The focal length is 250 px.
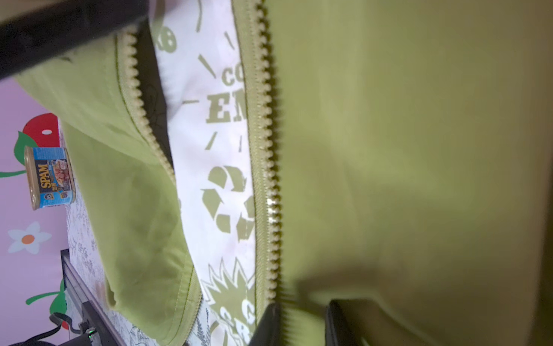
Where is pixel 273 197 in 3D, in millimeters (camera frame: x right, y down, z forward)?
(-1, 8, 92)

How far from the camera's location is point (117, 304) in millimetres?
187

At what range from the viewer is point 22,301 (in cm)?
58.7

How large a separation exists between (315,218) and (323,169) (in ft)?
0.056

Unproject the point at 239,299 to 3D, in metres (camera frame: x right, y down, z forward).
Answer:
(-0.016, 0.055, 0.118)

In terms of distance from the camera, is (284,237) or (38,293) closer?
(284,237)

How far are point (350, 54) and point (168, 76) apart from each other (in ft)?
0.240

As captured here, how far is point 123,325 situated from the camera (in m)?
0.346

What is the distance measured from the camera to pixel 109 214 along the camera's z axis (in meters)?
0.172

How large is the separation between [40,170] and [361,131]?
577 millimetres

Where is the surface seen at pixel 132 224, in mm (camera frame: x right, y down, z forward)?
(-91, 31, 173)

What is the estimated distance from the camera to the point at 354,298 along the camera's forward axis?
3.24 inches

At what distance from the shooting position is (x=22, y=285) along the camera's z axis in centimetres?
58.5

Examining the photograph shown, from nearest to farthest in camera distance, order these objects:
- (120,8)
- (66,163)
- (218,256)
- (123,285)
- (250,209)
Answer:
(120,8) < (250,209) < (218,256) < (123,285) < (66,163)

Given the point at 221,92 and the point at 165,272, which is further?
the point at 165,272

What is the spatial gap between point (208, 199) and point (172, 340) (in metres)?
0.167

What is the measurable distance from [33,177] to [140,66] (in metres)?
0.496

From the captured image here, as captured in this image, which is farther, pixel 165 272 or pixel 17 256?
pixel 17 256

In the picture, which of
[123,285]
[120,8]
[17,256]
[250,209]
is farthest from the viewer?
[17,256]

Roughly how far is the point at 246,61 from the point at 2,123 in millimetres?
693

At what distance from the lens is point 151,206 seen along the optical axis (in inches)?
6.88

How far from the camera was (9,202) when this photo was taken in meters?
0.560

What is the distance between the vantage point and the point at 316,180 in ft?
0.274
